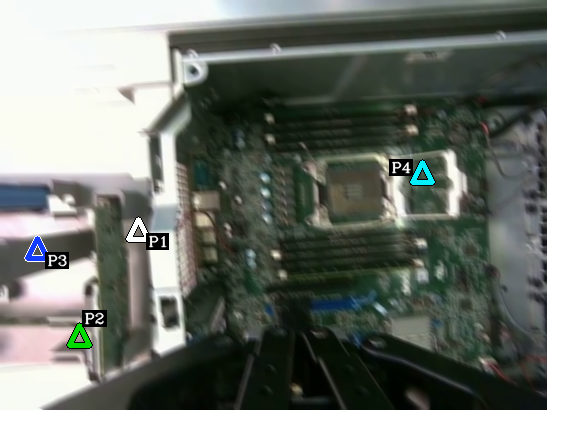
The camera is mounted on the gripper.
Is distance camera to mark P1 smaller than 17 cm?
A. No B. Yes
A
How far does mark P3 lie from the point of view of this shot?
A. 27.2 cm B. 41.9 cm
A
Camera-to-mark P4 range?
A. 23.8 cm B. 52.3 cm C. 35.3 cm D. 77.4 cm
C
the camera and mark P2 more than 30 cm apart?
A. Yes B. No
A
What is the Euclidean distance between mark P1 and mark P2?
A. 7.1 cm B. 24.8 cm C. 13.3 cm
C
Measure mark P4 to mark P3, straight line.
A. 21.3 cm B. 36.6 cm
B
